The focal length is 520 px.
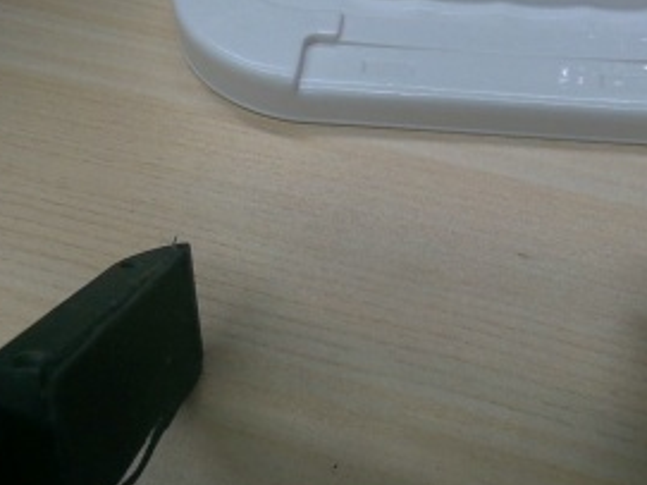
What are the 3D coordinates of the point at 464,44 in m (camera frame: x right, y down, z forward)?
(0.034, -0.047, 0.119)

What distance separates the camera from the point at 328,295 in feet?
0.343

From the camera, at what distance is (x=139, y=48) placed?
5.57 inches

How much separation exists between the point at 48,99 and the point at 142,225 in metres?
0.047

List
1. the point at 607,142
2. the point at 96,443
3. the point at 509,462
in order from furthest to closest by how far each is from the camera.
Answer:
the point at 607,142, the point at 509,462, the point at 96,443

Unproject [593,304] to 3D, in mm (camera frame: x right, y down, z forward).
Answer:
(53, 12, 97)

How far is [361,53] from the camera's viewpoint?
117 mm

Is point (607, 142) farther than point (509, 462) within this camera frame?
Yes

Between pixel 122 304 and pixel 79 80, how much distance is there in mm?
93

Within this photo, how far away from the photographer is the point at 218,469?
0.093 m

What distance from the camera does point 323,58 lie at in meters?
0.117

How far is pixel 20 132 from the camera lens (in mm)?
133

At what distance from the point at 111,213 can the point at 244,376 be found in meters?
0.048

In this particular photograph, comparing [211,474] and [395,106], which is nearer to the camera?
[211,474]

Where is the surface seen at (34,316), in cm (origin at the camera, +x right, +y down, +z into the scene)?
(-5.6, 1.5, 11.0)

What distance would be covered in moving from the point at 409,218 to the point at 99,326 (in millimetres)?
65

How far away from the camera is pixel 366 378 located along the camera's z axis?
0.317 feet

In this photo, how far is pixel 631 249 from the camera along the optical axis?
0.330 feet

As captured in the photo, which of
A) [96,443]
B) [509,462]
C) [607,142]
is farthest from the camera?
[607,142]

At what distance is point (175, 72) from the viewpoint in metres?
0.136

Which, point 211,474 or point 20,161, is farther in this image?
point 20,161

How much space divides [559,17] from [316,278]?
0.089m

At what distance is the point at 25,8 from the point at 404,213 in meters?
0.123
